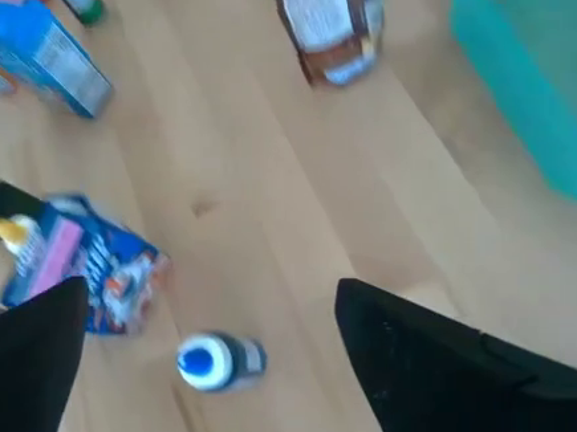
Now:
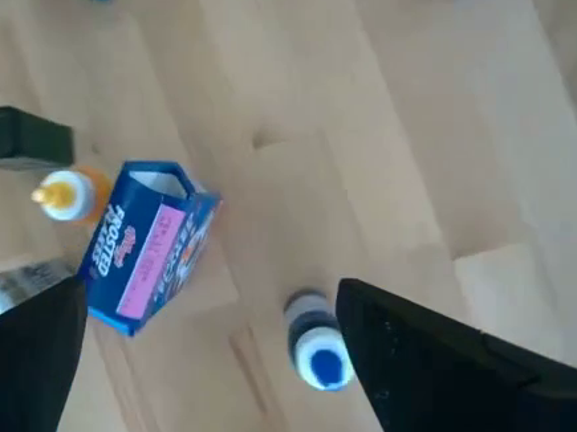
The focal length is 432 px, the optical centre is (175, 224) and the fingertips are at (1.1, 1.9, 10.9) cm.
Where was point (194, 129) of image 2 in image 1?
[150, 203]
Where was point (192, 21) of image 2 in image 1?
[153, 127]
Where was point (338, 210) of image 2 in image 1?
[266, 264]
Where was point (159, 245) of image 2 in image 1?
[59, 252]
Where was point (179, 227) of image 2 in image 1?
[81, 240]
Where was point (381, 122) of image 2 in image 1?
[295, 187]
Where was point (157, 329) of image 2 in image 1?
[110, 376]
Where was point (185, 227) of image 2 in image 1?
[93, 247]
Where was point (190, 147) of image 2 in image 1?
[146, 218]
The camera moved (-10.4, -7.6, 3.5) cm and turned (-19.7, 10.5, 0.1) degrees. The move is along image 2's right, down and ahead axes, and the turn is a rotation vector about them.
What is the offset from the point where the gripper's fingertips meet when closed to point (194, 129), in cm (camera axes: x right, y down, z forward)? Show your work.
Match in image 1: (150, 203)
Lens distortion: small
With the camera's turn undone = (150, 203) rotated by (19.7, -10.5, -0.1) degrees = (62, 42)
Disparity in x = 62 - 194 = -132 px
Pixels from centre = 62 - 175 = -113 px
Depth = (focal length * move right - pixels from centre * move ahead) / disparity = (432 * (-10.4) - (-113) * 3.5) / (-132) = (-4492.8 - (-395.5)) / (-132) = -4097.3 / (-132) = 31.0 cm
Right of the camera = (x - centre x) * depth / focal length = (194 - 175) * 31.0 / 432 = 1.4 cm
Down from the camera = (y - centre y) * depth / focal length = (129 - 224) * 31.0 / 432 = -6.8 cm
From the fingertips = (right, down, depth) - fingertips = (1.4, -6.8, 31.0) - (1.1, 1.9, 10.9) = (0.3, -8.7, 20.1) cm
If I closed now, would that point be between the fingertips? no
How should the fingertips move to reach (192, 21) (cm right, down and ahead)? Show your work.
Match in image 1: (153, 127)
Lens distortion: small
With the camera's turn undone = (153, 127) rotated by (19.7, -10.5, -0.1) degrees = (61, -56)
Disparity in x = 61 - 192 = -131 px
Pixels from centre = 61 - 175 = -114 px
Depth = (focal length * move right - pixels from centre * move ahead) / disparity = (432 * (-10.4) - (-114) * 3.5) / (-131) = (-4492.8 - (-399)) / (-131) = -4093.8 / (-131) = 31.3 cm
Right of the camera = (x - centre x) * depth / focal length = (192 - 175) * 31.3 / 432 = 1.2 cm
Down from the camera = (y - centre y) * depth / focal length = (21 - 224) * 31.3 / 432 = -14.7 cm
From the fingertips = (right, down, depth) - fingertips = (1.2, -14.7, 31.3) - (1.1, 1.9, 10.9) = (0.1, -16.6, 20.4) cm
If I closed now, would that point be between the fingertips? no
